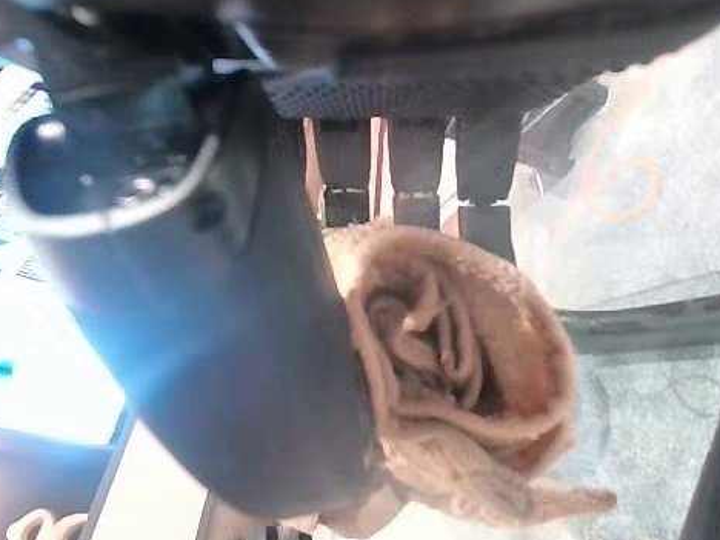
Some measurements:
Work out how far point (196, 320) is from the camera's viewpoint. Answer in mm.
roughly 57 mm
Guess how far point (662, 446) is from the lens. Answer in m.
roughly 0.644 m
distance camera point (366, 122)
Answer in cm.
roughly 11.6 cm
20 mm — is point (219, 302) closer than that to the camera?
no
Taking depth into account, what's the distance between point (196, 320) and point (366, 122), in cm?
roughly 7.6 cm
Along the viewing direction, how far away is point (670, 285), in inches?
roughly 27.0 in
